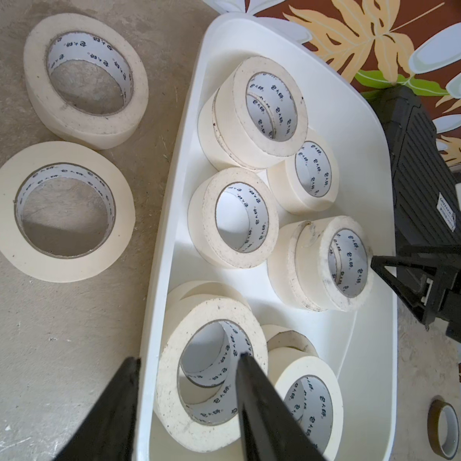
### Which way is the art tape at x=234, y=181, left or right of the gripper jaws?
right

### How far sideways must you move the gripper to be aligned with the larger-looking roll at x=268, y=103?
0.102 meters right

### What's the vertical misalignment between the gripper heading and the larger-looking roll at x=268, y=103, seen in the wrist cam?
0.070 meters up

